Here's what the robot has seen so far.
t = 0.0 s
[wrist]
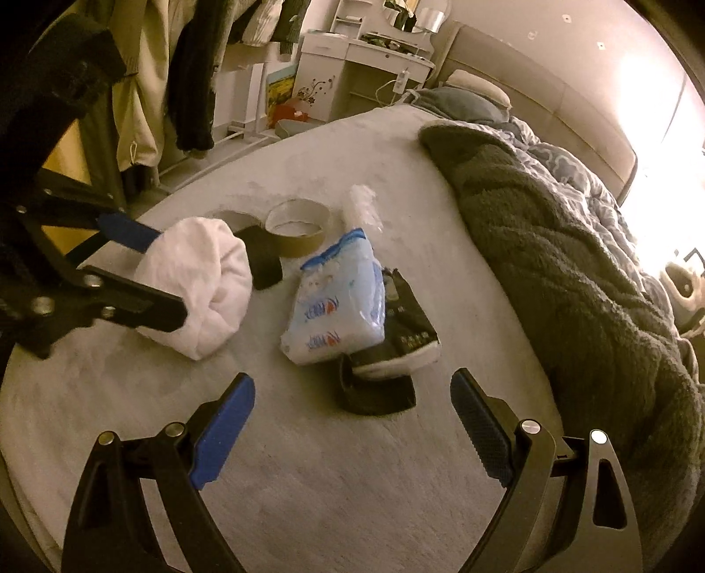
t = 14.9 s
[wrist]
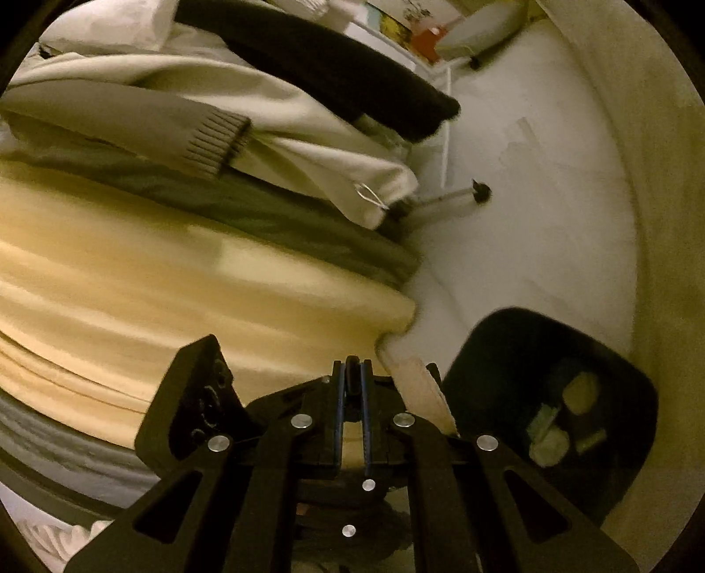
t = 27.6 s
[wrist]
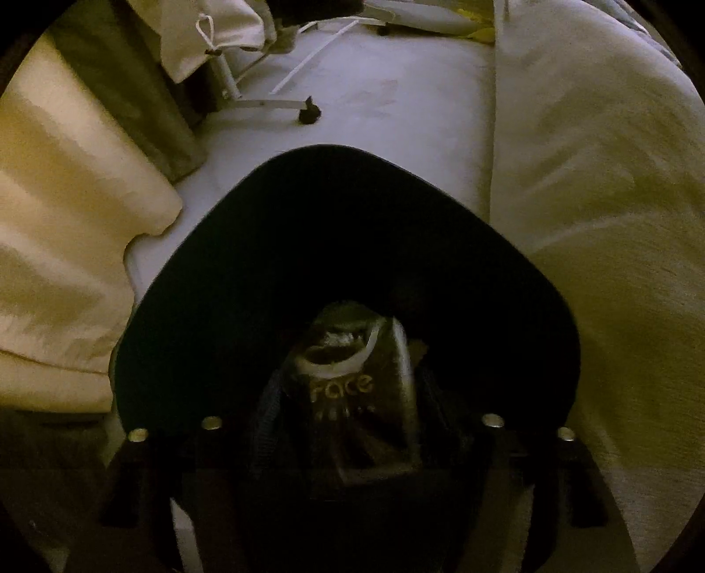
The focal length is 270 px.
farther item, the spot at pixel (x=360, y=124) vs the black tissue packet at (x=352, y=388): The spot at pixel (x=360, y=124)
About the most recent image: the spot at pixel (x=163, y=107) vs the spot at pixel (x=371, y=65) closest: The spot at pixel (x=163, y=107)
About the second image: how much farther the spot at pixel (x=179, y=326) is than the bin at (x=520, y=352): 0.235m
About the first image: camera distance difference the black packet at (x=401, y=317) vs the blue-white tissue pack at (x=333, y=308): 0.023m
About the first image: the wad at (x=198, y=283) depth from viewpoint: 0.115m
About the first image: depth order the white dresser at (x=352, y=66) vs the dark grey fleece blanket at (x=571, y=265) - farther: The white dresser
